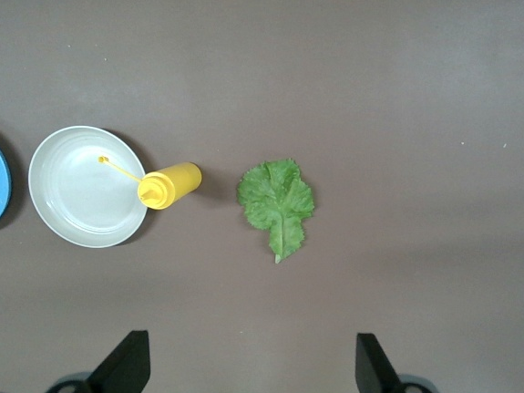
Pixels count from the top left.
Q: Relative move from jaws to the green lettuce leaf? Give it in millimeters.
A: Right 6 millimetres, up 41 millimetres and forward 408 millimetres
